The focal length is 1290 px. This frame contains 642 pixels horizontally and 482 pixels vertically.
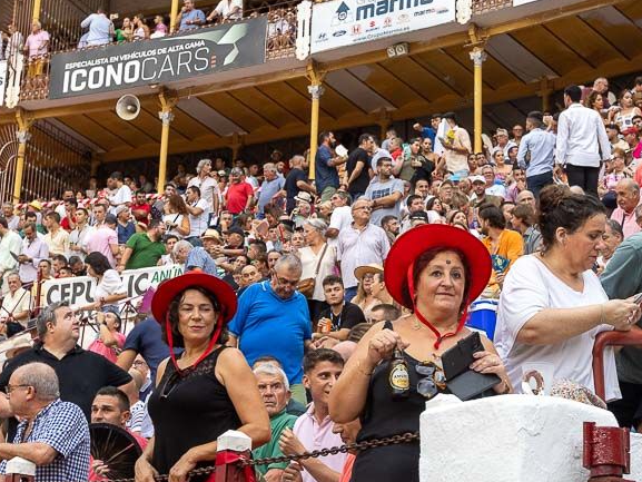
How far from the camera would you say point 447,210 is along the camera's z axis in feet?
41.0

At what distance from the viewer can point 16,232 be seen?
19150 mm

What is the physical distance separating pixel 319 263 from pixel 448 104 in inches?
494

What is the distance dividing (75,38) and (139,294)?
50.9ft

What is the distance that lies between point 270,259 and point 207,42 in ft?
41.0

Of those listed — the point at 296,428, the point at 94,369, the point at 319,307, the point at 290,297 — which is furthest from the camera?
the point at 319,307

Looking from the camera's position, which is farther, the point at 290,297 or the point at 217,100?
the point at 217,100

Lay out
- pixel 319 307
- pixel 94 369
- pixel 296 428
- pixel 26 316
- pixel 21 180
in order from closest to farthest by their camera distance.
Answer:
pixel 296 428
pixel 94 369
pixel 319 307
pixel 26 316
pixel 21 180

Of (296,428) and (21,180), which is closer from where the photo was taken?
(296,428)

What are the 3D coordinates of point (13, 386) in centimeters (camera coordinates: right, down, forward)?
(-131, 62, 564)

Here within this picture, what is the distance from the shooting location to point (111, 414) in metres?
6.81

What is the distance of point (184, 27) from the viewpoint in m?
24.6

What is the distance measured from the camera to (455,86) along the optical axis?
23.5m

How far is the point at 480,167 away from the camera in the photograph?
1530 centimetres

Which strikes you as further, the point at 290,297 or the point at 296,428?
the point at 290,297

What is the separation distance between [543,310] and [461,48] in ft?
59.9

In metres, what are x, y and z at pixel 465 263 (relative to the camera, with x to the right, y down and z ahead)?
(0.49, 0.07, 4.31)

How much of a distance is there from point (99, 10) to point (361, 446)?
2643cm

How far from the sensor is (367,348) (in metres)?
3.92

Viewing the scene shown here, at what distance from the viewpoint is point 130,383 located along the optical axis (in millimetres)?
8278

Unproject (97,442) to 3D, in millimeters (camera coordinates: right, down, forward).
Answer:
(-1068, 968, 6292)

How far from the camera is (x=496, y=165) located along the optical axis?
15573 millimetres

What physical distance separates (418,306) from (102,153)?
2496cm
